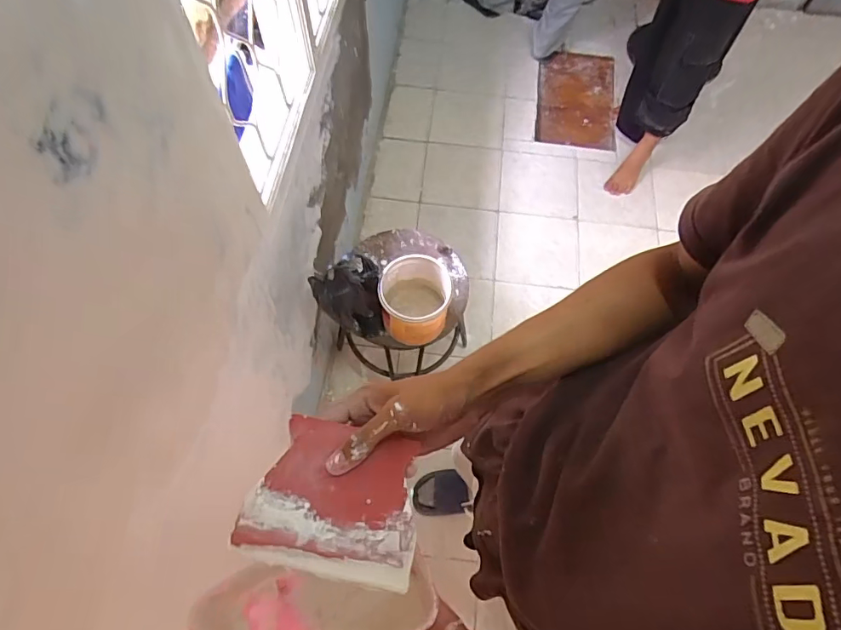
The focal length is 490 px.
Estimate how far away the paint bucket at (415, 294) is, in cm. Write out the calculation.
Edge pixels: (415, 254), (415, 346)
Actual span ≈ 21.1 cm
Apparent span = 346 - 254 = 92 px
Depth = focal length × actual span / apparent span = 490 × 21.1 / 92 = 112.4 cm
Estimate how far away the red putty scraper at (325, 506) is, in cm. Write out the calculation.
Edge pixels: (241, 506), (416, 545)
Actual span ≈ 13.3 cm
Apparent span = √((416 - 241)² + (545 - 506)²) = 179 px
Depth = focal length × actual span / apparent span = 490 × 13.3 / 179 = 36.4 cm
